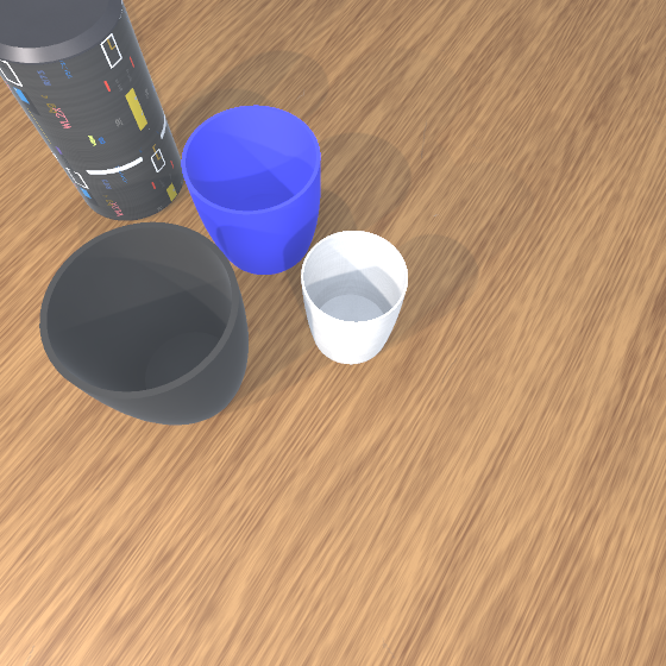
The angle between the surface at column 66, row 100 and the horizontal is 90 deg.
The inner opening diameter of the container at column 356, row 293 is 4.8 centimetres.
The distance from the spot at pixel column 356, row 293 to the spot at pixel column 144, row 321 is 11.9 centimetres.
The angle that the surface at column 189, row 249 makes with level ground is 89 deg.
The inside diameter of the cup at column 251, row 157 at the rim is 6.6 centimetres.
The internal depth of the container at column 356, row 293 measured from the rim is 6.0 centimetres.
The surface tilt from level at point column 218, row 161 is 87 deg.
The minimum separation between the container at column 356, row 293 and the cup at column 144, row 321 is 2.8 centimetres.
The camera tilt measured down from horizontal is 67 deg.
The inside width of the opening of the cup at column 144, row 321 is 7.4 centimetres.
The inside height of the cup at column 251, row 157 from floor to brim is 6.4 centimetres.
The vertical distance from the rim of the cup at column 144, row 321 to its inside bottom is 8.6 centimetres.
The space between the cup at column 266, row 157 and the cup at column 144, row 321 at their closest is 2.4 centimetres.
